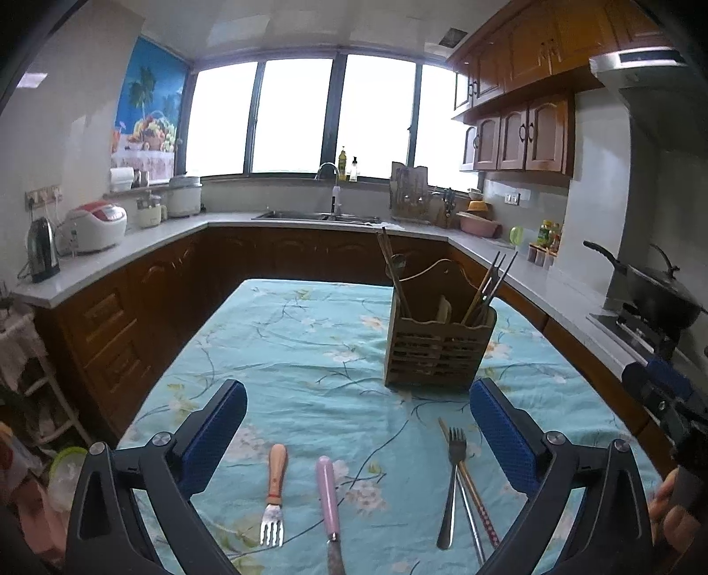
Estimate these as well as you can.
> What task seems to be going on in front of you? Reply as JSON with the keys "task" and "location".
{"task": "sorting utensils into a holder", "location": "kitchen table"}
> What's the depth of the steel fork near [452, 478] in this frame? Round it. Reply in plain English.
The depth is 10 inches.
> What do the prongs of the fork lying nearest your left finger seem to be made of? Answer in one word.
Metal
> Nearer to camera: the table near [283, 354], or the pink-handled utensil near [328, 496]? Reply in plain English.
I'd say the pink-handled utensil.
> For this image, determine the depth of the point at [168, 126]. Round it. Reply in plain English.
About 56 inches.
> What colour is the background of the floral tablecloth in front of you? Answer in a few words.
Light blue or turquoise
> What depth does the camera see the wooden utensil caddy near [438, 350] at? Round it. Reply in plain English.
I'd say 16 inches.
